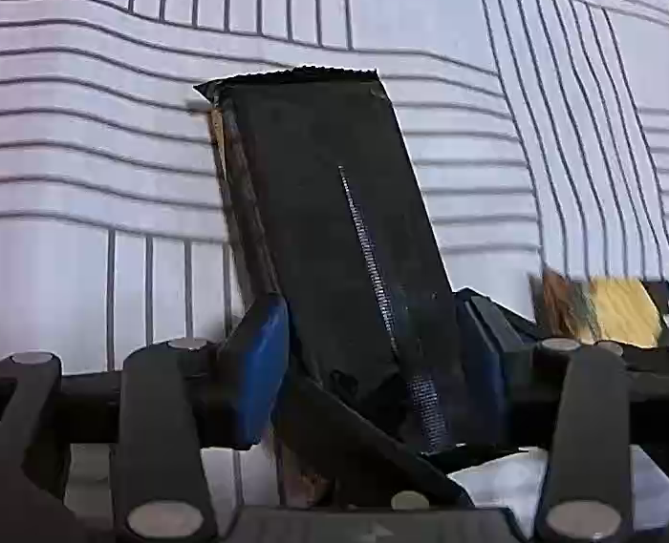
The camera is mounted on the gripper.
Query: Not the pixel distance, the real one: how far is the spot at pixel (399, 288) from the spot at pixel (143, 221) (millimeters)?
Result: 69 mm
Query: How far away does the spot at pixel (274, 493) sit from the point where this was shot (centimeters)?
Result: 17.1 cm
